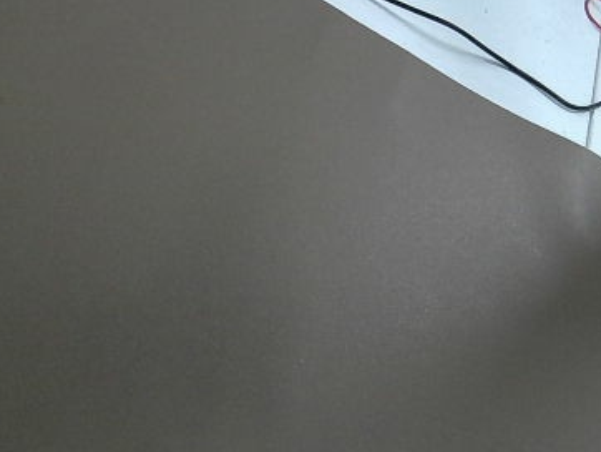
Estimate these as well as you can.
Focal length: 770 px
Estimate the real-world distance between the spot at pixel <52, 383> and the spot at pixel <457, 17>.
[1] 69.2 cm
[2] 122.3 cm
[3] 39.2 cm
3

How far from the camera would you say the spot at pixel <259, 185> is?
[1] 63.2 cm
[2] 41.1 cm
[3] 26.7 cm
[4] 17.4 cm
3

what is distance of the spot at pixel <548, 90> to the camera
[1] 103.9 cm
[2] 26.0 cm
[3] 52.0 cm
3

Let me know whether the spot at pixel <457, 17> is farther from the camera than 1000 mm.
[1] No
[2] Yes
1

